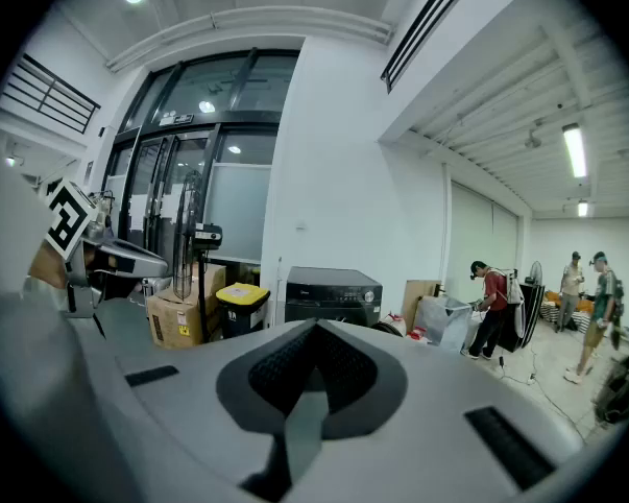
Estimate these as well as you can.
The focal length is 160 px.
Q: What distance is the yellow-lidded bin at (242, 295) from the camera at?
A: 128.8 cm.
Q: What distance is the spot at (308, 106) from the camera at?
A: 148.4 cm.
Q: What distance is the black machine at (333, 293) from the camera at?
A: 89.2 cm.
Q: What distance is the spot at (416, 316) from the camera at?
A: 177.5 cm.
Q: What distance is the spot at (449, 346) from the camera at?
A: 132.1 cm.
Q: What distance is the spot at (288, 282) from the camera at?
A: 88.9 cm.
